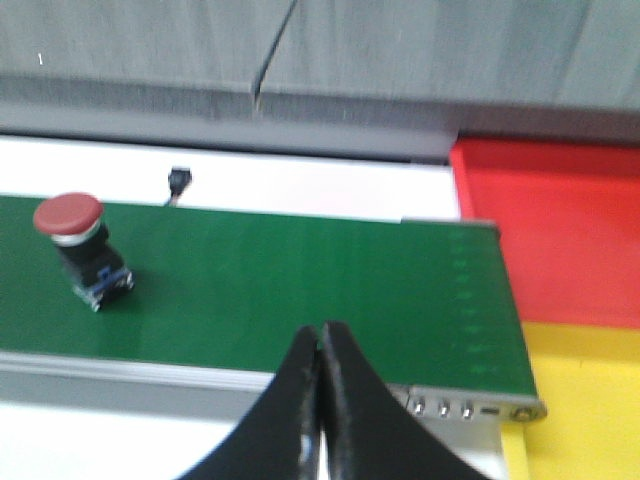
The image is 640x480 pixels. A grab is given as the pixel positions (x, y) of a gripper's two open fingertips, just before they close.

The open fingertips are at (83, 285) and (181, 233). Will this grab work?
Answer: No

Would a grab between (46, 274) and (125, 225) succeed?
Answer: Yes

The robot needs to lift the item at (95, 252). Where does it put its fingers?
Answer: [[33, 263], [129, 225]]

